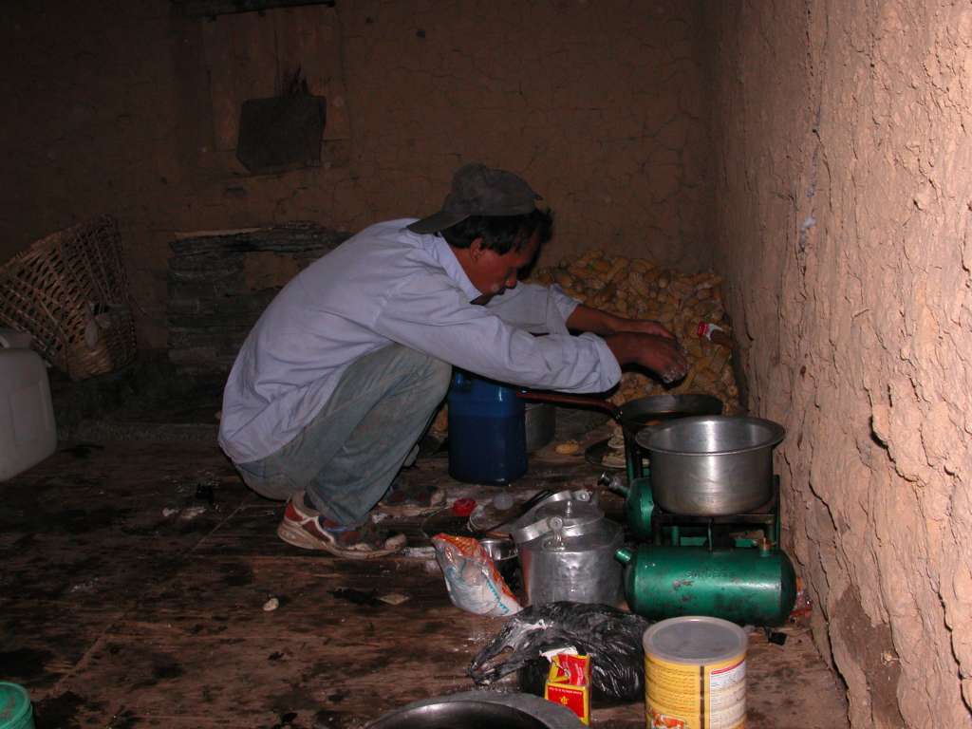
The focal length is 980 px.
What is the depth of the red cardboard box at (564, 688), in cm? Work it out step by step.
Endpoints: (586, 655), (586, 726)
Real size: about 16.2 cm
Size in pixels = 726 - 655 = 71 px
Depth = focal length * real size / size in pixels = 980 * 16.2 / 71 = 223.6 cm
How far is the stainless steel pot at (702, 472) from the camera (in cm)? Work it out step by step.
Endpoints: (636, 438), (784, 438)
Real size: about 40.0 cm
Size in pixels = 784 - 636 = 148 px
Depth = focal length * real size / size in pixels = 980 * 40.0 / 148 = 264.9 cm
